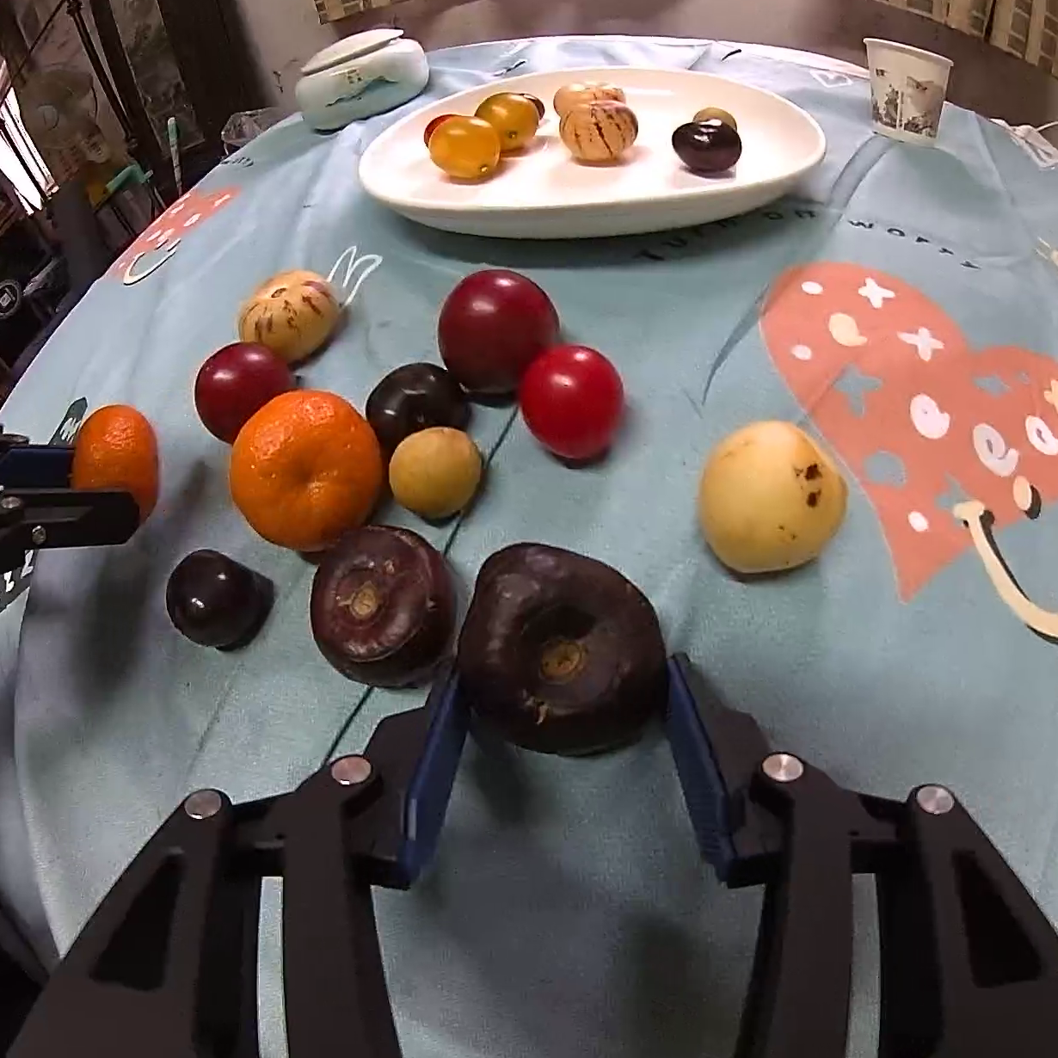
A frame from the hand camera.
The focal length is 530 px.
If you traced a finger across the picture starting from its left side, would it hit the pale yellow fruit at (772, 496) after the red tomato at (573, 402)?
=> Yes.
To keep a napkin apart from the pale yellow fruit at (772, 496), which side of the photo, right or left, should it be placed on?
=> Left.
